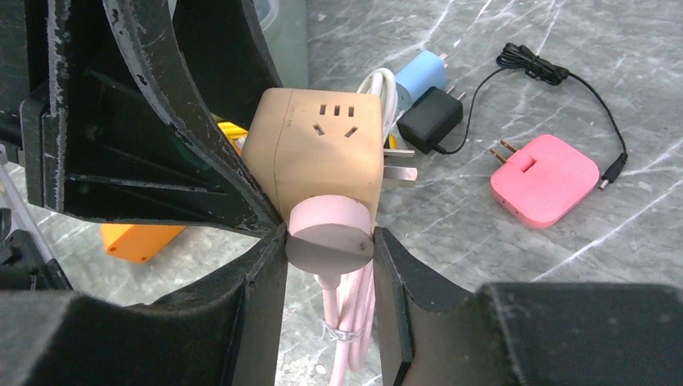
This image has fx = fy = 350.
In this image, is the table at (483, 242) over 66 centimeters away from the camera?
Answer: nope
Estimate depth: the pink charger at (545, 179). I need it in centimetres. Round it.
Answer: 26 centimeters
Does the gap between the lens and the point at (370, 131) exceed 40 centimeters?
Answer: nope
Taking depth into account, what's the distance between the table at (483, 242) and the blue adapter at (423, 72) (centimetres)? Round it.
Answer: 15 centimeters
If you stretched a string from the pink charger at (545, 179) straight to the point at (93, 54), how long would it be (centimetres)? Round it.
Answer: 27 centimeters
What distance separates the blue adapter at (423, 72) from the camera (centimetres)? Round it.
Answer: 31 centimeters
